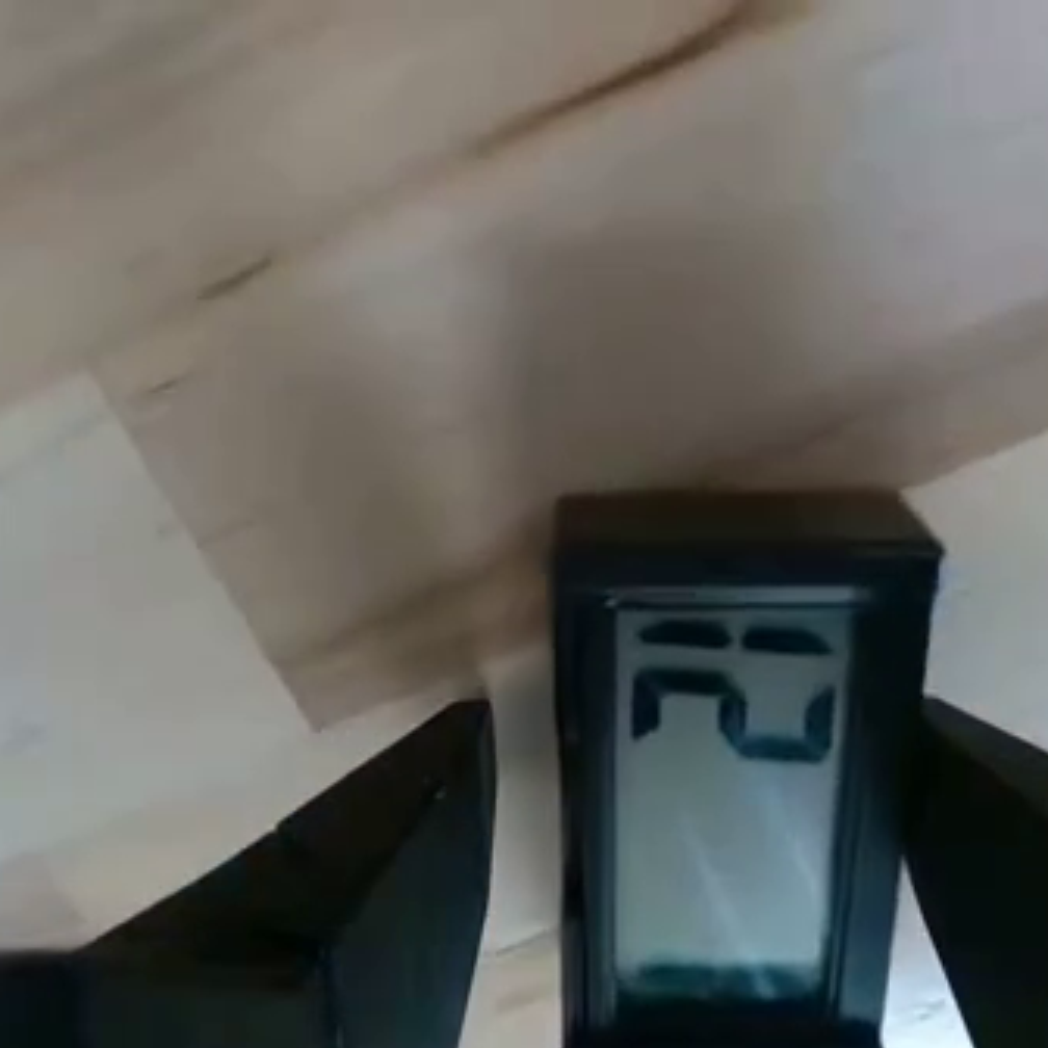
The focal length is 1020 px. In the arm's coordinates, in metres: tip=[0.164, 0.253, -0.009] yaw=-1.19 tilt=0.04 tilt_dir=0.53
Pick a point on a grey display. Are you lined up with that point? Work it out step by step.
Grey display: at (743, 778)
Where the gripper would land: (710, 737)
Gap right in the image ≈ 0.002 m
Gap up in the image ≈ 0.000 m
Image right, in the arm's axes = (cos(yaw), sin(yaw)) = (cos(-1.19), sin(-1.19)) = (0.372, -0.928)
Image up, in the arm's axes = (-sin(yaw), cos(yaw)) = (0.928, 0.372)
Move = gap right × image right + gap up × image up = 0.002 × (0.372, -0.928) + 0.000 × (0.928, 0.372) = (0.001, -0.002) m
New position = tip + move = (0.164, 0.253) + (0.001, -0.002) = (0.165, 0.251) m
Distance to move = √(0.001² + (-0.002)²) = 0.002 m
Lined up (within 0.02 m)? 0.002 < 0.02, so yes
